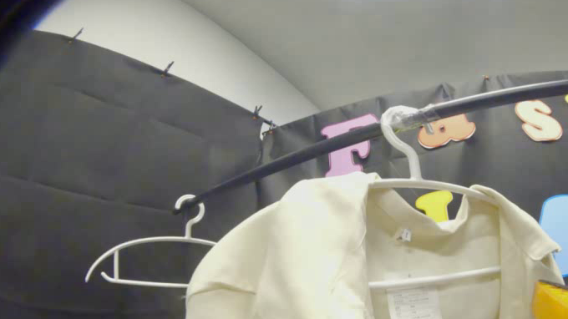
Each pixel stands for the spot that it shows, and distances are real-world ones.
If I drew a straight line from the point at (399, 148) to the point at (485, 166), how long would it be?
That's roughly 801 mm.

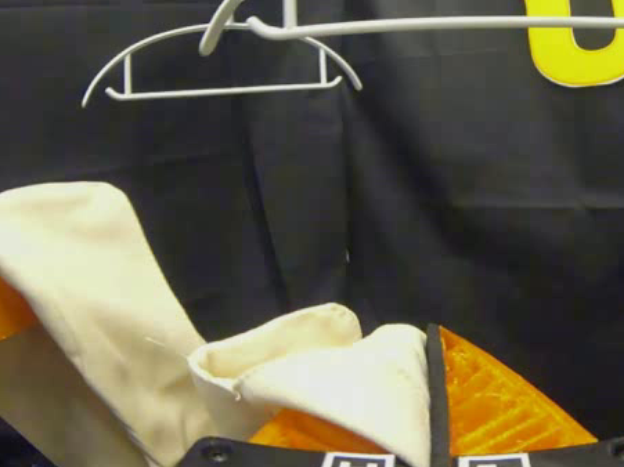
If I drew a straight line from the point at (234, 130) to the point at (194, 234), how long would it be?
That's roughly 264 mm.

